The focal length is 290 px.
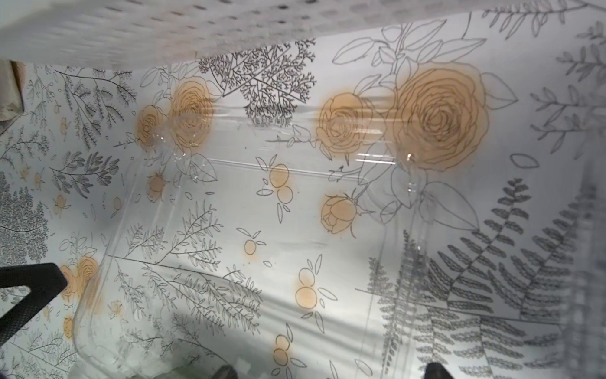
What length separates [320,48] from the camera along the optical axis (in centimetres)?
14.6

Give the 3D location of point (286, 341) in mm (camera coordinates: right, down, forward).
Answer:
(-9, 77, 153)

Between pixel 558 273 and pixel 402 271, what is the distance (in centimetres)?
5.5

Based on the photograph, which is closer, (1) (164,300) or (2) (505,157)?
(2) (505,157)

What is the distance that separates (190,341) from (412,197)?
0.166 meters

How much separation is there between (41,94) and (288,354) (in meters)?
0.321

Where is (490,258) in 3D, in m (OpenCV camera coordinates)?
(0.073, 0.025, 0.105)

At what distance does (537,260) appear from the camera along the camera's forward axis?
0.320ft

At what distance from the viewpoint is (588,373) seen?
8.8 centimetres

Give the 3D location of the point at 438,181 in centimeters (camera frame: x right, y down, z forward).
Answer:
(5.6, -0.3, 11.6)

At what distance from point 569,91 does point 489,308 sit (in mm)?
77

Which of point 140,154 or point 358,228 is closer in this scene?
point 358,228

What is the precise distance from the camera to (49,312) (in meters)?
0.294

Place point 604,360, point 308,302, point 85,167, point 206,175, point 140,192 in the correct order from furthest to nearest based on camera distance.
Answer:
point 85,167 > point 140,192 > point 206,175 > point 308,302 > point 604,360

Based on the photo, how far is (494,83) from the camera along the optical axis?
10.7cm

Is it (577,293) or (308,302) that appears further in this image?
(308,302)

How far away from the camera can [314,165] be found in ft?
0.481

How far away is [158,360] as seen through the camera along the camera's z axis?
0.683 ft

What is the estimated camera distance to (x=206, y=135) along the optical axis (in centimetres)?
18.6

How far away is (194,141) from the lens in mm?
192

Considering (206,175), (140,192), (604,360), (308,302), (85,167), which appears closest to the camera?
(604,360)

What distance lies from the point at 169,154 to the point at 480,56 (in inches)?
7.24

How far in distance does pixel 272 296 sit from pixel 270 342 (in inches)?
0.97
